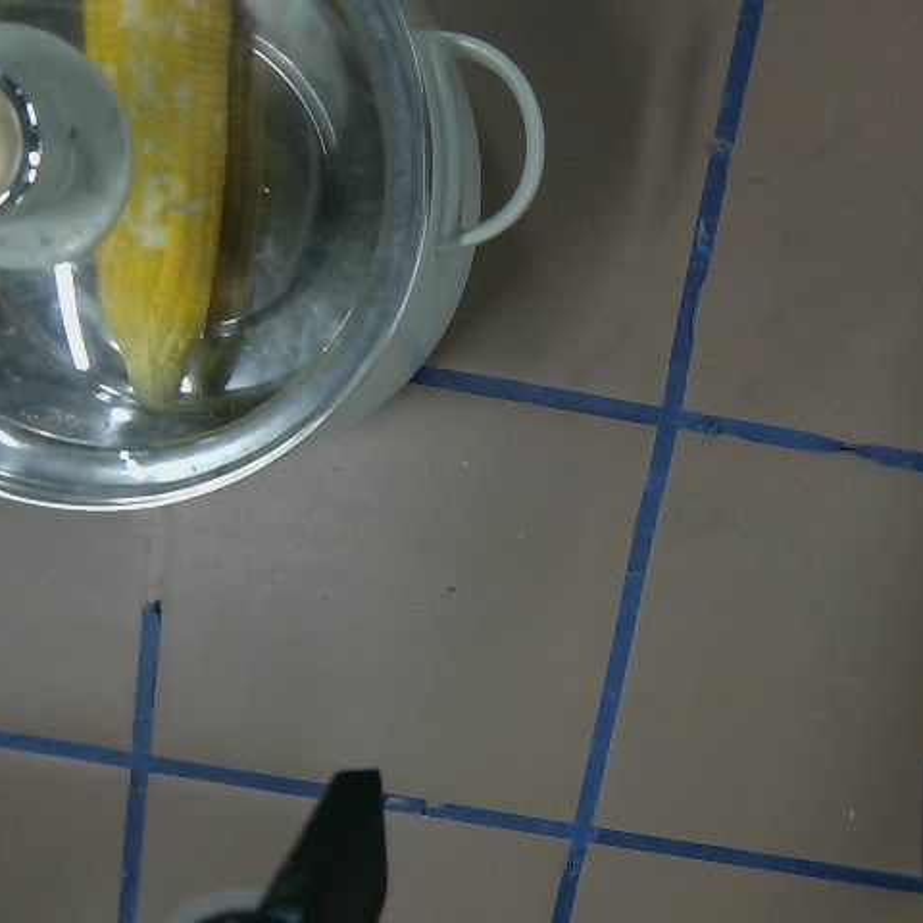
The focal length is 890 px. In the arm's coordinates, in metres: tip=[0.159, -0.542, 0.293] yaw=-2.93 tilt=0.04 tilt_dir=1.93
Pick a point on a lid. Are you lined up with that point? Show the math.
Lid: at (197, 187)
Where the gripper would land: (603, 487)
Error right in the picture ≈ -0.156 m
Error up in the picture ≈ 0.139 m
Picture right, in the arm's axes = (cos(yaw), sin(yaw)) = (cos(-2.93), sin(-2.93)) = (-0.978, -0.210)
Picture up, in the arm's axes = (-sin(yaw), cos(yaw)) = (0.210, -0.978)
Move = error right * picture right + error up * picture up = -0.156 * (-0.978, -0.210) + 0.139 * (0.210, -0.978) = (0.182, -0.103) m
New position = tip + move = (0.159, -0.542) + (0.182, -0.103) = (0.341, -0.645) m
Distance to move = sqrt(0.182^2 + (-0.103)^2) = 0.209 m
Lined up (within 0.02 m)? 0.209 >= 0.02, so no
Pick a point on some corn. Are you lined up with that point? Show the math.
Corn: at (162, 49)
Where the gripper would land: (603, 487)
Error right in the picture ≈ -0.160 m
Error up in the picture ≈ 0.186 m
Picture right, in the arm's axes = (cos(yaw), sin(yaw)) = (cos(-2.93), sin(-2.93)) = (-0.978, -0.210)
Picture up, in the arm's axes = (-sin(yaw), cos(yaw)) = (0.210, -0.978)
Move = error right * picture right + error up * picture up = -0.160 * (-0.978, -0.210) + 0.186 * (0.210, -0.978) = (0.196, -0.148) m
New position = tip + move = (0.159, -0.542) + (0.196, -0.148) = (0.355, -0.690) m
Distance to move = sqrt(0.196^2 + (-0.148)^2) = 0.246 m
Lined up (within 0.02 m)? 0.246 >= 0.02, so no
